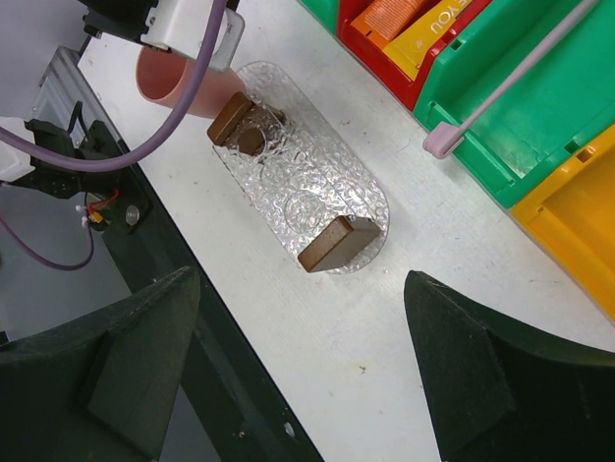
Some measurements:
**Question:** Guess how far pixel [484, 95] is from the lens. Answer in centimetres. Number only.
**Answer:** 34.7

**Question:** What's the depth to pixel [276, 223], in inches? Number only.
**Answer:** 18.1

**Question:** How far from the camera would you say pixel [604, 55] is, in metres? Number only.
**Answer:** 0.305

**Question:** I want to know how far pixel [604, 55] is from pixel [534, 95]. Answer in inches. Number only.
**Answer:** 2.1

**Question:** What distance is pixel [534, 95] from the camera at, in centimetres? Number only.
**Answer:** 32.9

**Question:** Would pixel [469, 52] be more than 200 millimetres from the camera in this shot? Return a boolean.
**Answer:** True

